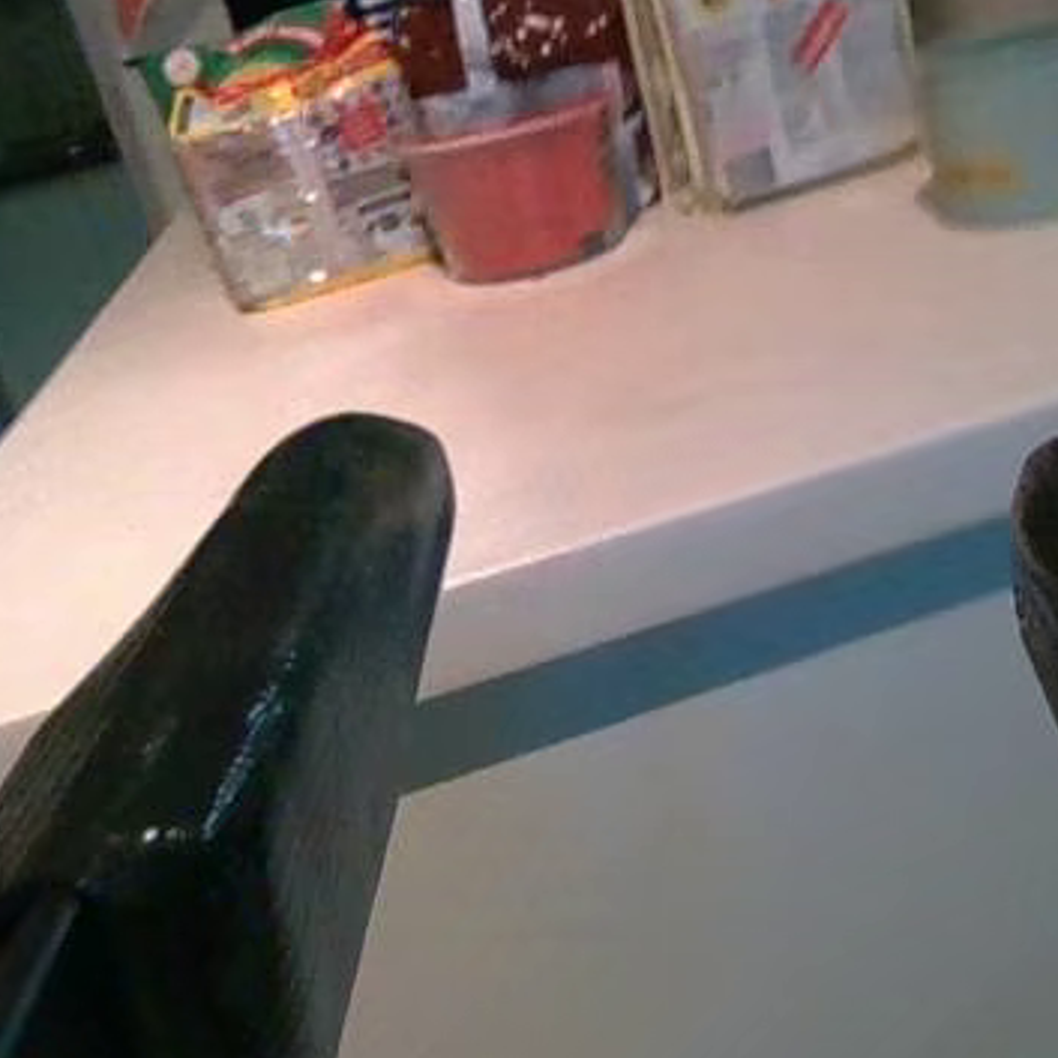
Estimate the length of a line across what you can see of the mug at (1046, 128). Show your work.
True span ≈ 8.6 cm
Opposite edges: (1044, 28), (1049, 217)
Span in the image = √((1049 − 1044)² + (217 − 28)²) = 189 px
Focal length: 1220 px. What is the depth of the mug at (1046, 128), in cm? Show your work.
Distance = focal length × true span / span in the image = 1220 × 8.6 / 189 = 55.5 cm
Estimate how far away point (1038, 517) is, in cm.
10.1
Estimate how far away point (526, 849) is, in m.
0.421
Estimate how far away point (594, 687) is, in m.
0.400
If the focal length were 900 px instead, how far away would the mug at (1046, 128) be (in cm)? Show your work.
Distance = focal length × true span / span in the image = 900 × 8.6 / 189 = 41.0 cm
